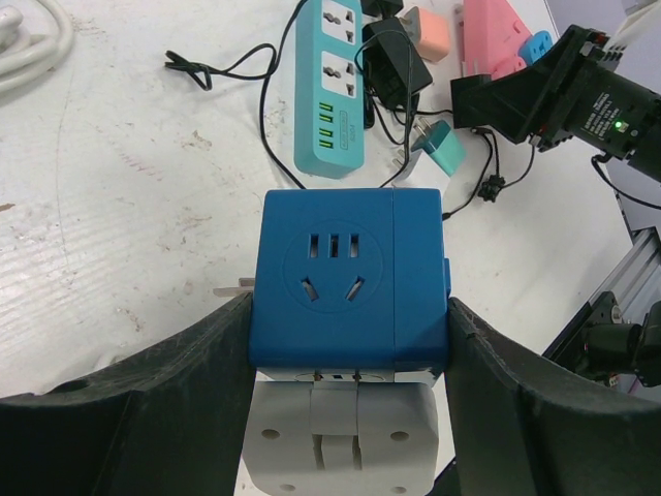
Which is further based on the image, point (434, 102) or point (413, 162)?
point (434, 102)

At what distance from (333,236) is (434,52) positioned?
386 mm

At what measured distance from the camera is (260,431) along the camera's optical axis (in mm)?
139

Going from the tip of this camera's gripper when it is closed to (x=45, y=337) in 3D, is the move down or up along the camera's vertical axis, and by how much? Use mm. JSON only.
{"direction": "down", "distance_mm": 33}

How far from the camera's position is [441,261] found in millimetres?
133

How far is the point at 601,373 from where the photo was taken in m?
0.543

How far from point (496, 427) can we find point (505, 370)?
0.011m

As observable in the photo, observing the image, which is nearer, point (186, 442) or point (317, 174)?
point (186, 442)

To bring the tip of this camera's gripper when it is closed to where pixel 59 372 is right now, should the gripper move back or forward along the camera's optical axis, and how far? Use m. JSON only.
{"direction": "forward", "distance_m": 0.120}

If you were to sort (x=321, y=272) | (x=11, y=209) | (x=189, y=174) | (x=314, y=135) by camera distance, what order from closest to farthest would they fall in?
(x=321, y=272) → (x=11, y=209) → (x=189, y=174) → (x=314, y=135)

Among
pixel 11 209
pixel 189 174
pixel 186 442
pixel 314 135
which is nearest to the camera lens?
pixel 186 442

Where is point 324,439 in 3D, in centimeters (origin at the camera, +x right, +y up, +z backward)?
(-0.2, -6.0, -14.1)

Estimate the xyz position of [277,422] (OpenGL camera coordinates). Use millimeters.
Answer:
(-16, -53, -137)

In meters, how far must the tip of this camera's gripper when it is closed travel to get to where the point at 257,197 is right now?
0.218

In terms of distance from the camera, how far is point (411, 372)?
12.8cm

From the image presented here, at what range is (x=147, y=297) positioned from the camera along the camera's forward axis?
299 mm

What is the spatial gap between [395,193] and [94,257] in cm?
22.0

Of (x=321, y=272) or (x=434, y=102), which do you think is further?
(x=434, y=102)

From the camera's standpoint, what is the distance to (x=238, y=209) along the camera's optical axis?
341mm

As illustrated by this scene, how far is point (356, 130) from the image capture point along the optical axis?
37.3 cm

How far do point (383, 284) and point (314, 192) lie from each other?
3.9 centimetres

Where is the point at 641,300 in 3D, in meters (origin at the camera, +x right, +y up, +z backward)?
(0.497, -0.083, -0.669)

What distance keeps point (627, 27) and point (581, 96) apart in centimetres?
5.6

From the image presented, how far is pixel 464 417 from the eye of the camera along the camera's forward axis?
0.109 metres

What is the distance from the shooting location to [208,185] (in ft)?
1.088

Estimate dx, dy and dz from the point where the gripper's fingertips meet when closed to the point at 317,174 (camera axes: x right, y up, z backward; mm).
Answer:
(-17, 80, -229)

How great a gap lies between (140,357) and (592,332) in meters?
0.588
